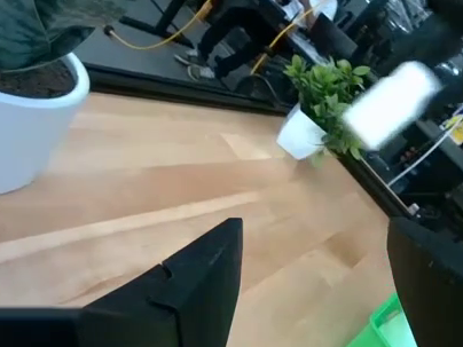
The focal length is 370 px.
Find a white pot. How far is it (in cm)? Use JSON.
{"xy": [300, 133], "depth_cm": 58.8}
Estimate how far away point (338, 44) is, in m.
2.235
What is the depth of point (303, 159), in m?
0.644
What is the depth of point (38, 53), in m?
0.202
